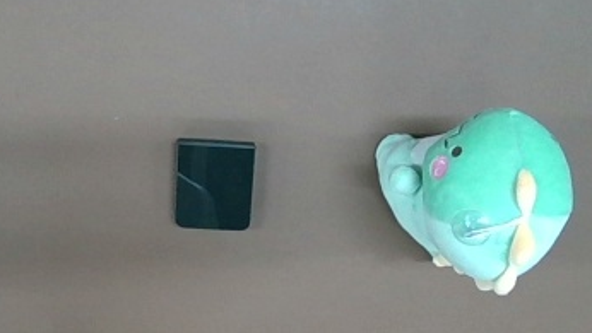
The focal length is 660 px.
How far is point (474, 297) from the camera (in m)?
0.66
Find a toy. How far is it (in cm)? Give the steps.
Position in the image: (478, 190)
Edges: (431, 137), (546, 252)
Apparent size = sqrt((546 - 431)**2 + (252 - 137)**2) = 163 px
True size ~ 11.4 cm
Distance = focal length * true size / apparent size = 660 * 11.4 / 163 = 46.2 cm
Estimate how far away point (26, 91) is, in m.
0.61
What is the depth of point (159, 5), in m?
0.59
